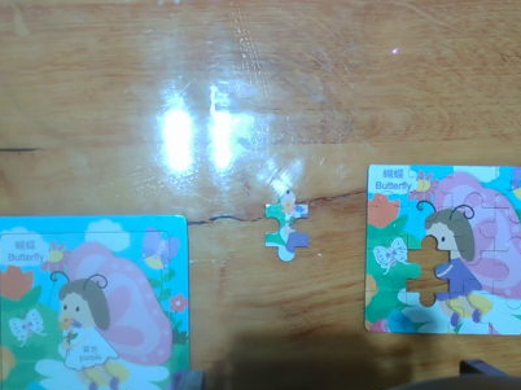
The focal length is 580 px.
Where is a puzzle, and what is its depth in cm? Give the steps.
Pixel: (465, 205)
Opposite edges: (449, 332), (453, 166)
Size in pixels = sqrt((453 - 449)^2 + (332 - 166)^2) = 166 px
Physical size ≈ 12.0 cm
Depth = focal length * physical size / size in pixels = 580 * 12.0 / 166 = 41.9 cm
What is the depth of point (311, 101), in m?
0.423
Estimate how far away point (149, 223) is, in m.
0.423
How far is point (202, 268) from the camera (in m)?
0.427
